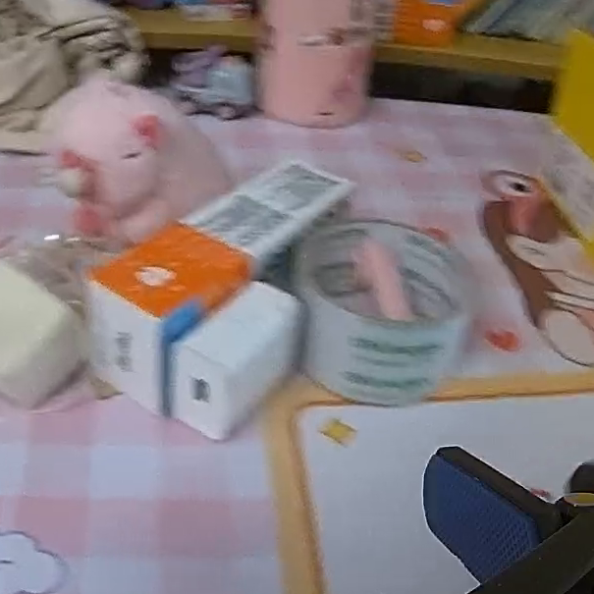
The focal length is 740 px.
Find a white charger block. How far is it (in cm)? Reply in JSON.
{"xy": [235, 357], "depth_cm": 27.4}
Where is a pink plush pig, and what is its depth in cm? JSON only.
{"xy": [132, 161], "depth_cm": 33.1}
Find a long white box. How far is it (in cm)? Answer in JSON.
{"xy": [269, 200], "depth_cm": 34.4}
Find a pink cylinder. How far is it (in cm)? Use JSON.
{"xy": [318, 9], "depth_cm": 48.6}
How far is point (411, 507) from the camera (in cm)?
26.8
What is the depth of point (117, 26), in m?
0.529
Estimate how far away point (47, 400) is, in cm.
30.7
